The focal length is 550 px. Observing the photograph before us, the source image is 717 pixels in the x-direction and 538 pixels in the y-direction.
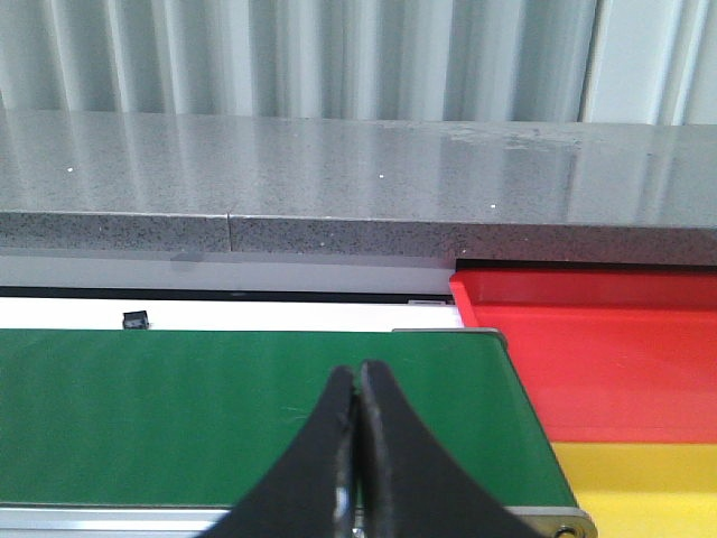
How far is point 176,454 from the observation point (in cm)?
27.4

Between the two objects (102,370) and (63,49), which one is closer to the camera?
(102,370)

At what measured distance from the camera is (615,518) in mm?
322

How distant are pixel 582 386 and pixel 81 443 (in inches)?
13.86

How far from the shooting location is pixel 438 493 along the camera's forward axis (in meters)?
0.070

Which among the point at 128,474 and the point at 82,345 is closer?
the point at 128,474

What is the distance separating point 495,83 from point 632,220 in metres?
0.503

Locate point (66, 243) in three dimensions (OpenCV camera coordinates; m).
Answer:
(-0.280, -0.012, 0.540)

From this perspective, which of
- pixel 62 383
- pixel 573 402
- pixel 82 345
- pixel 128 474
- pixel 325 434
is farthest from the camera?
pixel 573 402

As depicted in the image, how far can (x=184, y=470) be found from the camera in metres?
0.264

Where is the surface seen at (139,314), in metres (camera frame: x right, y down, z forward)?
(-0.200, 0.054, 0.514)

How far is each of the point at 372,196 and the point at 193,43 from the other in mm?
552

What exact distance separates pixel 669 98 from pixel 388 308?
713 millimetres

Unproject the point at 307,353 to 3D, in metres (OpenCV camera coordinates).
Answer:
(-0.031, 0.063, 0.356)

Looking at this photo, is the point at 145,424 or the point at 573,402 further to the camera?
the point at 573,402

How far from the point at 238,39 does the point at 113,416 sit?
2.532 ft

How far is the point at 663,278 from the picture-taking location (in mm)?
538

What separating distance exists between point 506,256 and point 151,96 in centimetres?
73.3

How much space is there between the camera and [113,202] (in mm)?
554

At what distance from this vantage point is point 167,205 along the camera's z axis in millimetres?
549

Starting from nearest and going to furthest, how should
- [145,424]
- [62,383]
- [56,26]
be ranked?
[145,424]
[62,383]
[56,26]

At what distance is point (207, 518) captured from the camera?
244 millimetres

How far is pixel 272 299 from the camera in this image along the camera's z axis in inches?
22.60
